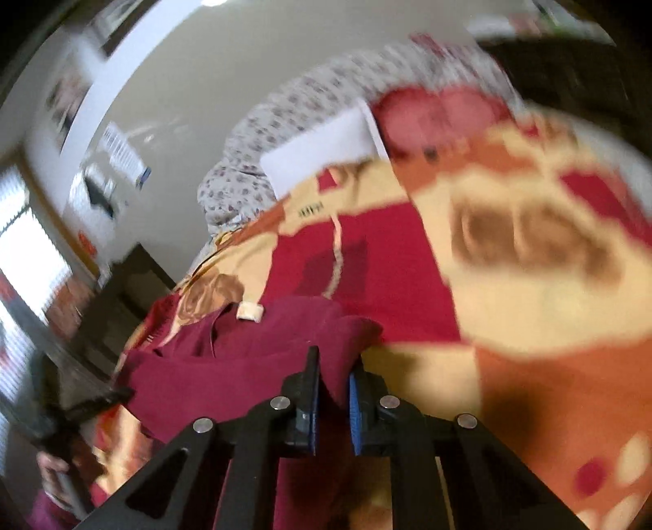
**Question:** The spot at pixel (163, 175) — depth?
[A] 2.243 m
[B] 0.307 m
[C] 1.155 m
[D] 0.595 m
**Answer:** C

**Question:** The spot at pixel (238, 208) — depth?
[A] 1.482 m
[B] 2.442 m
[C] 4.023 m
[D] 0.900 m
**Answer:** D

**Question:** The spot at pixel (185, 156) — depth?
[A] 1.081 m
[B] 1.562 m
[C] 0.748 m
**Answer:** A

